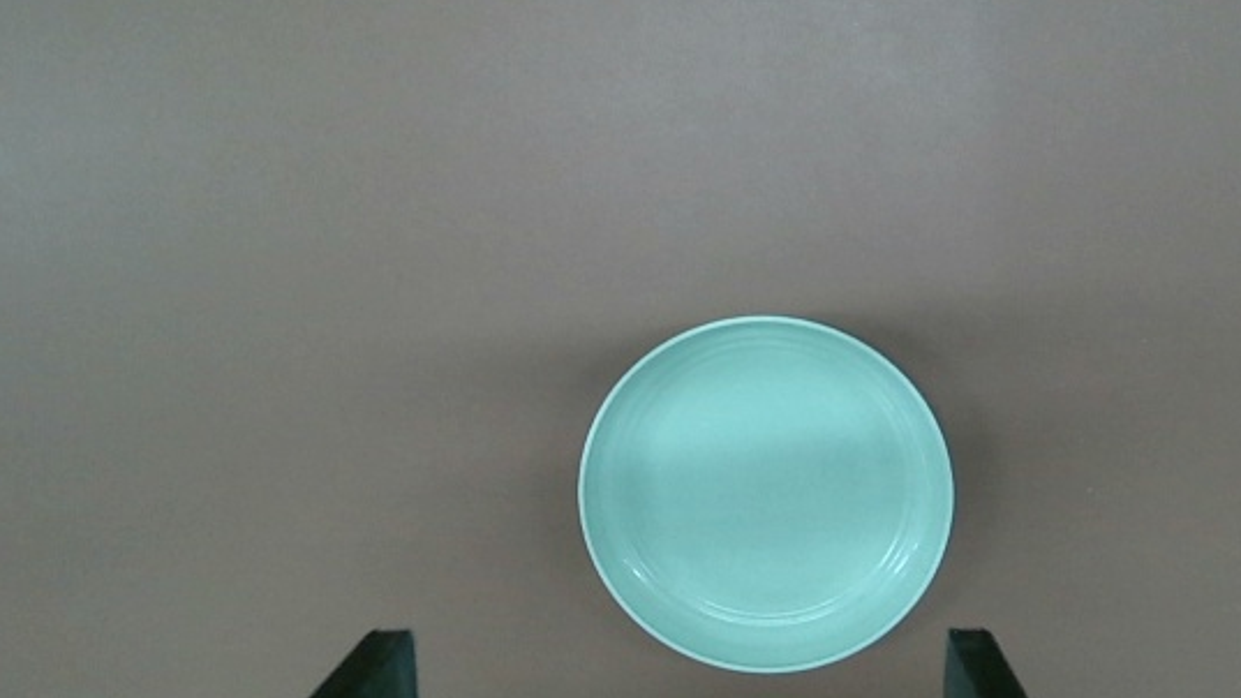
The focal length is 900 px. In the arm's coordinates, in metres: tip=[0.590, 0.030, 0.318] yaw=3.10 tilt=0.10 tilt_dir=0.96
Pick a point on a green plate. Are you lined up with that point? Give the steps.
Green plate: pixel (766, 474)
Going straight down, the gripper lands at: (752, 329)
Gap right in the picture ≈ 0.006 m
Gap up in the picture ≈ -0.085 m
Picture right, in the arm's axes = (cos(yaw), sin(yaw)) = (cos(3.10), sin(3.10)) = (-0.999, 0.042)
Picture up, in the arm's axes = (-sin(yaw), cos(yaw)) = (-0.042, -0.999)
Move = gap right × picture right + gap up × picture up = 0.006 × (-0.999, 0.042) + (-0.085) × (-0.042, -0.999) = (-0.002, 0.085) m
New position = tip + move = (0.590, 0.030) + (-0.002, 0.085) = (0.588, 0.115) m
Distance to move = √((-0.002)² + 0.085²) = 0.085 m
Lined up (within 0.02 m)? 0.085 ≥ 0.02, so no
